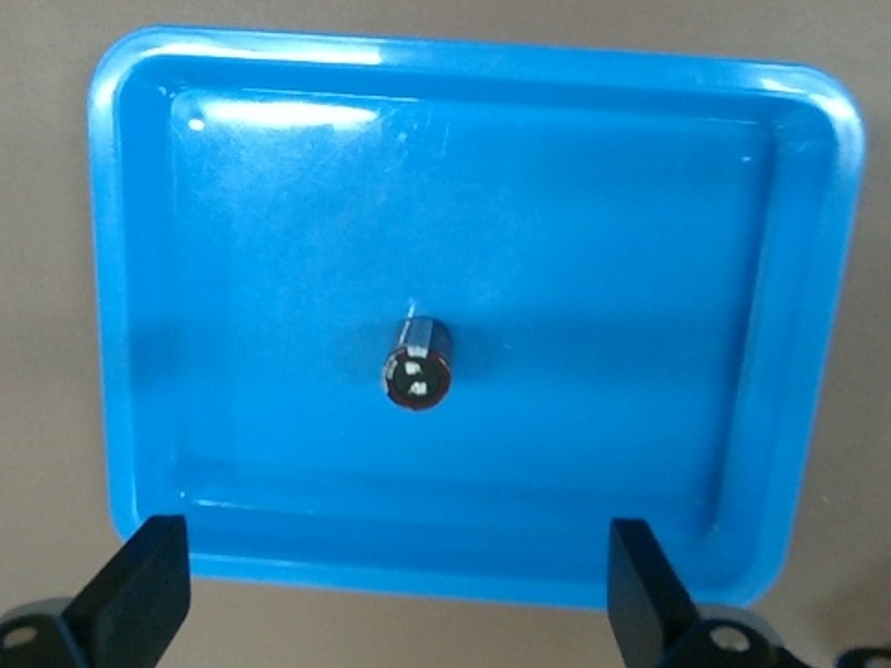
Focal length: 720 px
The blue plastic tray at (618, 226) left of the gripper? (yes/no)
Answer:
No
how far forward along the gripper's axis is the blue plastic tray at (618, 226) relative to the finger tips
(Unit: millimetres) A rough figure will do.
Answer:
185 millimetres
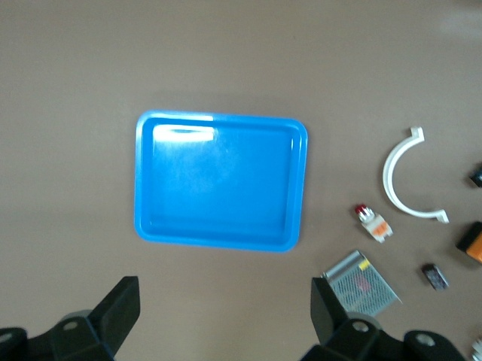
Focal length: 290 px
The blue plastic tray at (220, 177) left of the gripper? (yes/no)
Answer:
Yes
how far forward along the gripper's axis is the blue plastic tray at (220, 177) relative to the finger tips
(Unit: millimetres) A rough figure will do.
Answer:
444 millimetres
